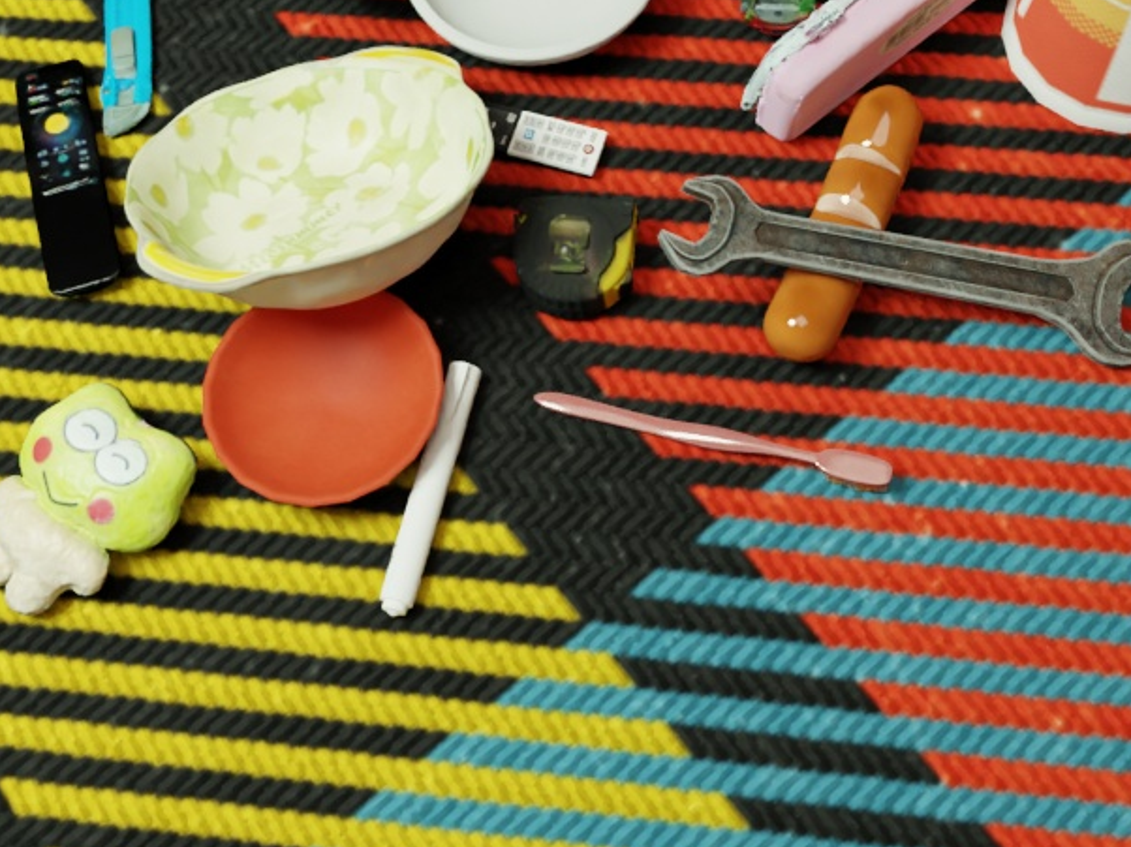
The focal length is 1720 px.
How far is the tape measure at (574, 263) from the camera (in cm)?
90.2
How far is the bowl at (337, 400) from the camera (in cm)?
87.6
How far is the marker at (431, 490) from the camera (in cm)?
86.1
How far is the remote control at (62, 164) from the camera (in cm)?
95.5
